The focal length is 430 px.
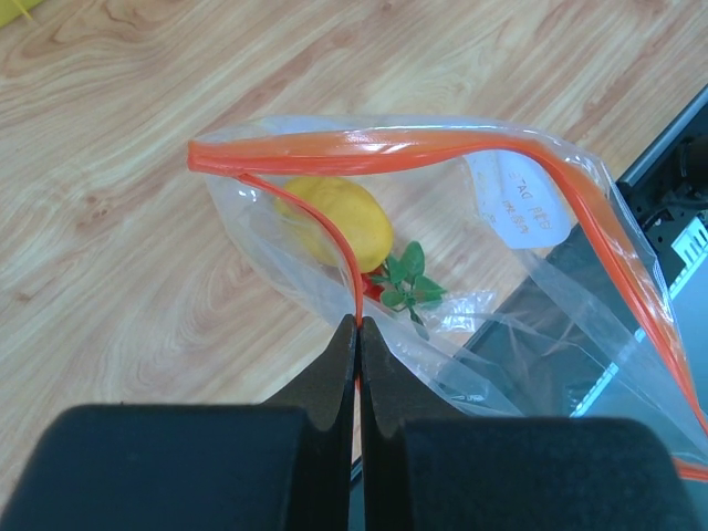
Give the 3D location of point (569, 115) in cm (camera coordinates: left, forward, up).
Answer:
(-19.8, 40.9, 14.6)

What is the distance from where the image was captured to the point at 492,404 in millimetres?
395

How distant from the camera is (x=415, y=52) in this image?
0.363m

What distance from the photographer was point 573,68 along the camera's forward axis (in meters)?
0.410

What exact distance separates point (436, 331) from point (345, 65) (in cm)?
23.3

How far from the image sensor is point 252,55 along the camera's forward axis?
0.325m

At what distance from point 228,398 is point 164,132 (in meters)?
0.200

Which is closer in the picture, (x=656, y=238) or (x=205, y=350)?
(x=205, y=350)

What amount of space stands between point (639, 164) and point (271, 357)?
404 mm

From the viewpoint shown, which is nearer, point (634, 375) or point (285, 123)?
point (285, 123)

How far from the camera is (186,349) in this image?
0.313 meters

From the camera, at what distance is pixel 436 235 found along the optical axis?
0.369 metres

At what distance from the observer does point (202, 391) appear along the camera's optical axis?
316 mm

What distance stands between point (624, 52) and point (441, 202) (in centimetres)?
25.9

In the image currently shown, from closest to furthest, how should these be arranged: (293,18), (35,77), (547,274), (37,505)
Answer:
(37,505), (35,77), (293,18), (547,274)

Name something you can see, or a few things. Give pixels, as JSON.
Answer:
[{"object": "yellow fruit", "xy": [337, 219]}, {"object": "orange zip strip", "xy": [365, 142]}]

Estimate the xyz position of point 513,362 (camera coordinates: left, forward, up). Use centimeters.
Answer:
(-14.3, 40.2, -8.7)

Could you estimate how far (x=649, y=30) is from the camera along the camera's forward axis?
43.7 centimetres
